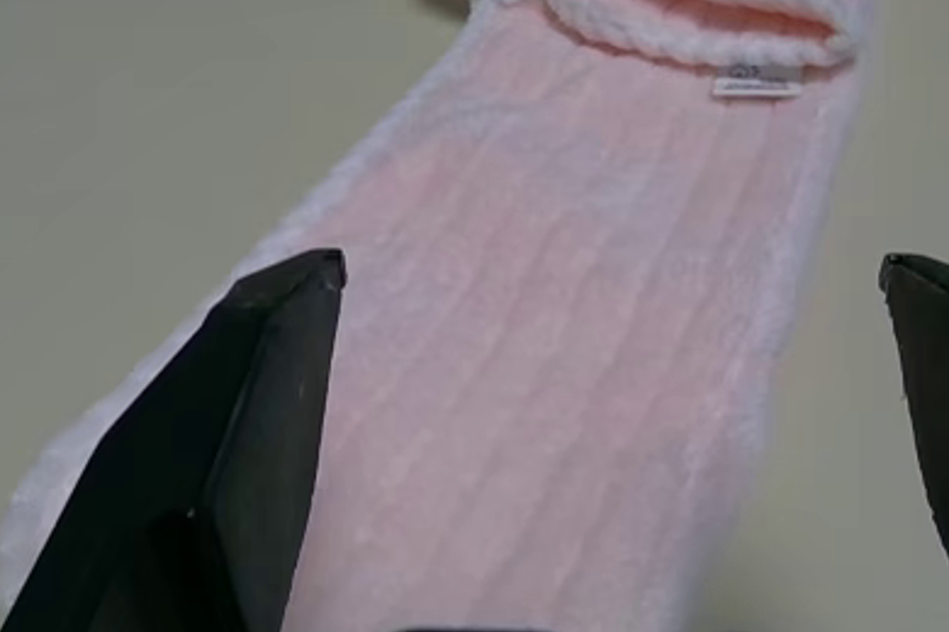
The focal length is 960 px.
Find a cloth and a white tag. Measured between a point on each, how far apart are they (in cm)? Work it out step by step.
Cloth: pixel (575, 237), depth ~ 23.6 cm
White tag: pixel (762, 81), depth ~ 28.9 cm
Difference across the image ~ 7.4 cm
Depth difference = 28.9 - 23.6 = 5.3 cm
Straight-line distance = sqrt(difference across the image**2 + depth difference**2) = sqrt(7.4**2 + 5.3**2) = 9.1 cm
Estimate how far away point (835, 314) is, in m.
0.229
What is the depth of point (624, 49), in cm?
30.4
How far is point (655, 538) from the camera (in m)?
0.179
